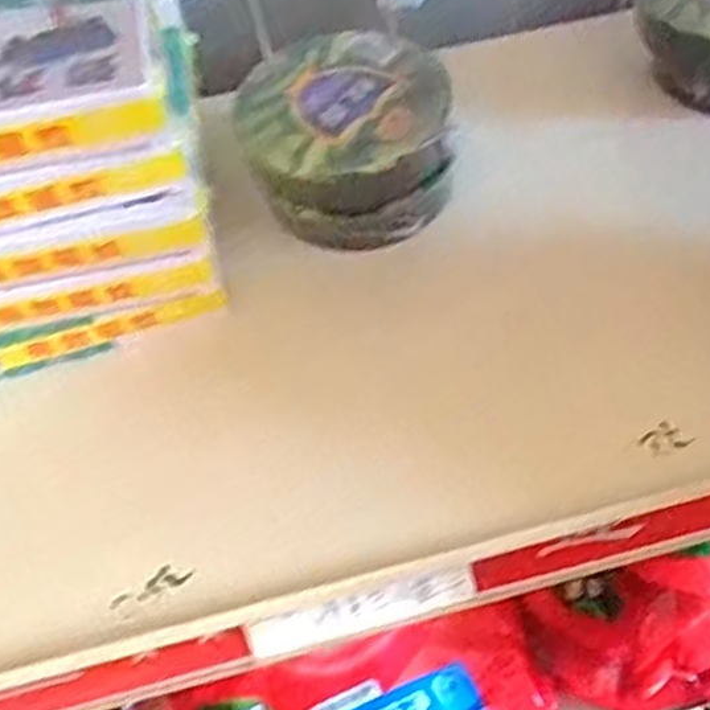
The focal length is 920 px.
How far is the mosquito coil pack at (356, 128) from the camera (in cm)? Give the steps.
Edges: (233, 125), (451, 125)
True size ≈ 10.0 cm
Size in the image = 451 - 233 = 218 px
Depth = focal length × true size / size in the image = 920 × 10.0 / 218 = 42.2 cm
